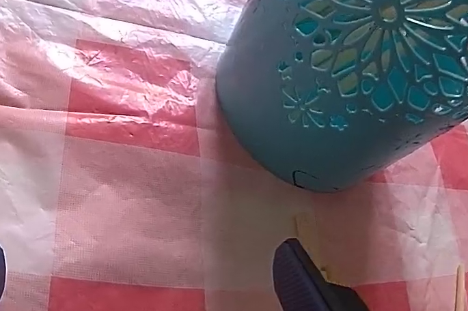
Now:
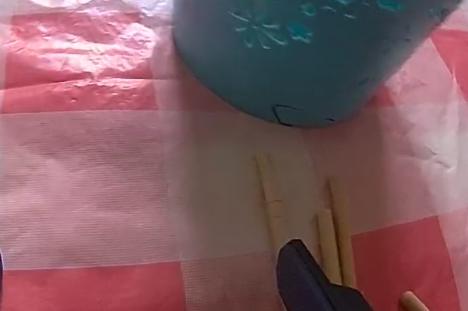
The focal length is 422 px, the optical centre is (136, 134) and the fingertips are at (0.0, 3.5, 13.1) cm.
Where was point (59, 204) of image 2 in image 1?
[111, 226]
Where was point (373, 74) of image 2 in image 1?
[381, 162]
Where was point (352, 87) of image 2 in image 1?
[361, 168]
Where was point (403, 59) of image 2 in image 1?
[407, 153]
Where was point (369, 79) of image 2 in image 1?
[376, 165]
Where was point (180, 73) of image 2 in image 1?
[219, 126]
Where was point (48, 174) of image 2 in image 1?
[102, 198]
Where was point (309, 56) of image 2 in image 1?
[337, 140]
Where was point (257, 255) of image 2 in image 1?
[265, 292]
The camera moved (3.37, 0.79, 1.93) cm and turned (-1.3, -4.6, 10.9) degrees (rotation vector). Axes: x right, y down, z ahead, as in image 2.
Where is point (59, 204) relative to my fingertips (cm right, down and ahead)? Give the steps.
Same point in image 1: (111, 226)
Lens distortion: small
Without the rotation = (111, 226) rotated by (1.3, 4.6, -10.9) degrees = (162, 216)
Shift in x = 162 − 59 = 103 px
Pixels from centre = 162 − 136 = 26 px
Depth = (focal length × move right − pixels from centre × move ahead) / shift = (422 × 3.37 − 26 × 1.93) / 103 = (1422.14 − 50.18) / 103 = 1371.96 / 103 = 13.3 cm
Right of the camera = (x − centre x) × depth / focal length = (59 − 136) × 13.3 / 422 = -2.4 cm
Down from the camera = (y − centre y) × depth / focal length = (204 − 134) × 13.3 / 422 = 2.2 cm
From the fingertips = (right, down, depth) − fingertips = (-2.4, 2.2, 13.3) − (0.0, 3.5, 13.1) = (-2.4, -1.3, 0.2) cm
Between the fingers? maybe
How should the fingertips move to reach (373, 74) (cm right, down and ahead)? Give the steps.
Same point in image 1: (381, 162)
Lens distortion: too large to triangulate
Depth by eye ≈ 12.7 cm
Right of the camera ≈ 8.1 cm
Down from the camera ≈ -2.1 cm
From the fingertips = (right, down, depth) − fingertips = (8.1, -2.1, 12.7) − (0.0, 3.5, 13.1) = (8.1, -5.6, -0.4) cm
Between the fingers? no
